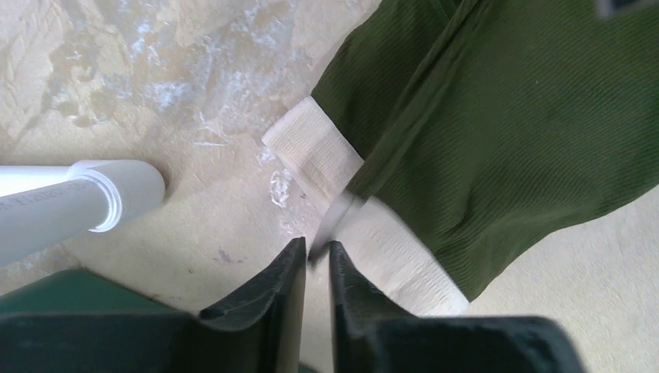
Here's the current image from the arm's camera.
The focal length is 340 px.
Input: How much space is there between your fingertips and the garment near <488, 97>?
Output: The garment near <488, 97> is 10.7 centimetres away.
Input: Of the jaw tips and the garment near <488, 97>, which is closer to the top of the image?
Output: The garment near <488, 97> is closer to the top edge than the jaw tips.
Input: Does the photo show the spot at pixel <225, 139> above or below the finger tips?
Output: The spot at pixel <225, 139> appears above the finger tips in the photo.
